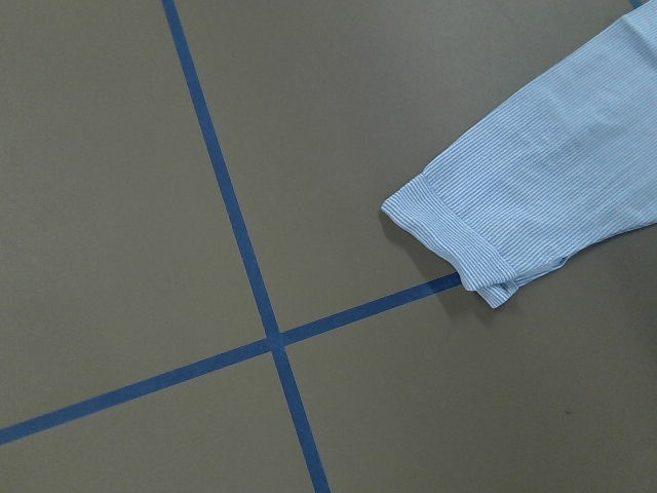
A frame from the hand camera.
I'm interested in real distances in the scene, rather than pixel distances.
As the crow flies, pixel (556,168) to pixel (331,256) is 19.7 centimeters.
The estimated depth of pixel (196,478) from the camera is 32.0 centimeters.
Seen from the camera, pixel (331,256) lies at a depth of 36.0 centimeters.
